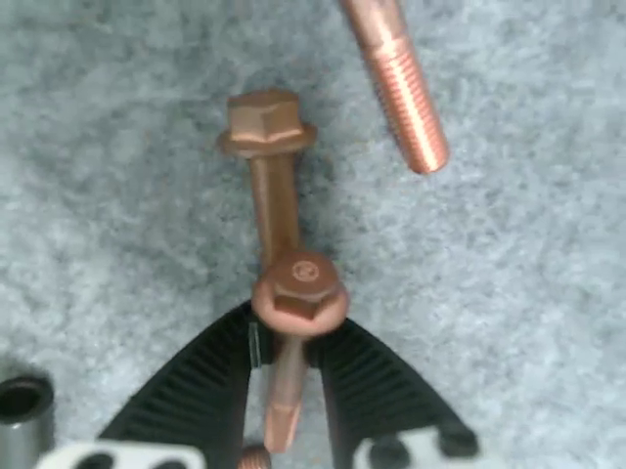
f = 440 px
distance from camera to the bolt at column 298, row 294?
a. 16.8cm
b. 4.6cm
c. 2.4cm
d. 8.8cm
d.
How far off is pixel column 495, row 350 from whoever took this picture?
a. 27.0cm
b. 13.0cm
b.
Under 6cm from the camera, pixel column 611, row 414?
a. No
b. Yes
a.
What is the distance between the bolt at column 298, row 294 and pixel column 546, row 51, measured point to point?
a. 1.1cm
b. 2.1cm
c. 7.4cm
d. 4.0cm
c.
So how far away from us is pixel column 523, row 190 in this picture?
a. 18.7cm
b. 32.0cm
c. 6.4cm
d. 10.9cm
d.
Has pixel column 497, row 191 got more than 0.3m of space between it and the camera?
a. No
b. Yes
a.
